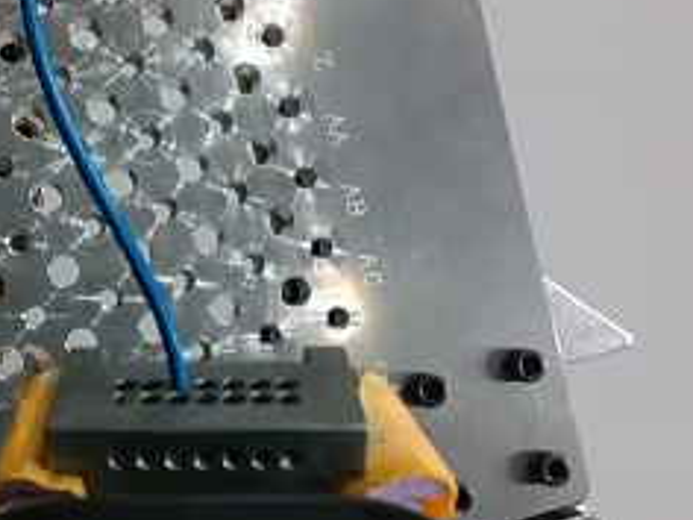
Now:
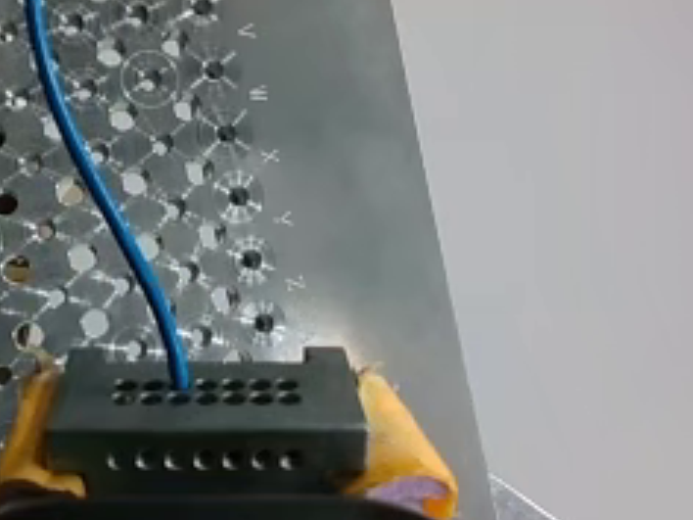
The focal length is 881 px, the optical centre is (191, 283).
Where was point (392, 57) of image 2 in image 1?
out of view
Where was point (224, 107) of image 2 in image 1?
out of view
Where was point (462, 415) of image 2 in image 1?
[510, 205]
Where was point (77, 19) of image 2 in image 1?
out of view
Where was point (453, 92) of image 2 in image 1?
out of view
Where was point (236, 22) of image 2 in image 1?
out of view
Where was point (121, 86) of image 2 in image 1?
out of view
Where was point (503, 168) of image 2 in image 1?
out of view
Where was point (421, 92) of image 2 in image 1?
out of view
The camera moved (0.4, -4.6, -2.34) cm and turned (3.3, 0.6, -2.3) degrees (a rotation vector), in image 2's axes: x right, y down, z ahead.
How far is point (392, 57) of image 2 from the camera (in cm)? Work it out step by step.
Same point in image 1: out of view, so can't triangulate
Depth by eye ~ 28.5 cm
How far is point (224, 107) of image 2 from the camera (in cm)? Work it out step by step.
Same point in image 1: out of view, so can't triangulate
Depth by eye ~ 27.4 cm
